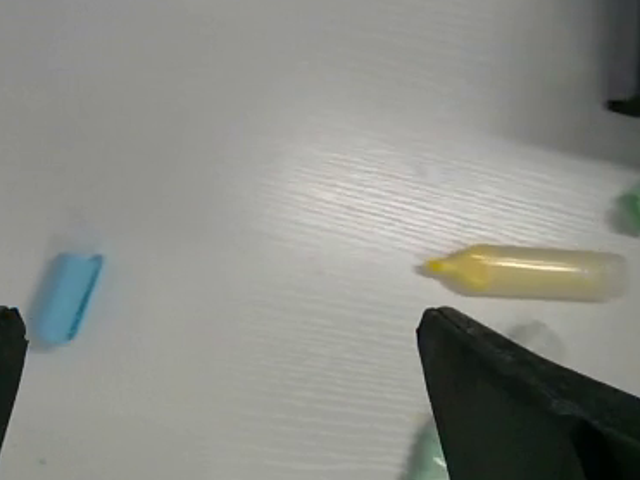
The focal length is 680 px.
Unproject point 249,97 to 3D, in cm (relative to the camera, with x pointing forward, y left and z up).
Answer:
(32.6, 3.5, 6.9)

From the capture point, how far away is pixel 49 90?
0.994ft

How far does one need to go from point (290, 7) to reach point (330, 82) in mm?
42

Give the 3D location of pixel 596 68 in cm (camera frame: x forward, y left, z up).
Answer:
(37.4, -14.5, 9.1)

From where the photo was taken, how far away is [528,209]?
353 mm

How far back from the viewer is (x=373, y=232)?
0.332m

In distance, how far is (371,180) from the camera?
335 millimetres

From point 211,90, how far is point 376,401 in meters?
0.167

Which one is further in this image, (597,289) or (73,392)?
(597,289)

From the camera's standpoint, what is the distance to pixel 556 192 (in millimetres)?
358

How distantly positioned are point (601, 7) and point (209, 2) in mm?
211

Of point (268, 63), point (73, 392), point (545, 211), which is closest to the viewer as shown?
point (73, 392)

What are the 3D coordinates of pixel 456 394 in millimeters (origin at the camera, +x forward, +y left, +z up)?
(130, -25, -29)

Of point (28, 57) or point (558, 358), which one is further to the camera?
point (558, 358)

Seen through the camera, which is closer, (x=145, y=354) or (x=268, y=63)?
(x=145, y=354)

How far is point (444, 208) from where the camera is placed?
1.123 feet

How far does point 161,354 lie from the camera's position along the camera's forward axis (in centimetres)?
30.0

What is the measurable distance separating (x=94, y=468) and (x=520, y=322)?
0.701ft

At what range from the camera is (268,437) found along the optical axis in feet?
1.007

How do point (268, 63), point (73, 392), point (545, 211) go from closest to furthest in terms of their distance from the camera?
point (73, 392), point (268, 63), point (545, 211)

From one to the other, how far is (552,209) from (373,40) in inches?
4.92

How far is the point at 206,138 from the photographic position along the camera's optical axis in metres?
0.318

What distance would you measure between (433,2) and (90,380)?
25.3 centimetres
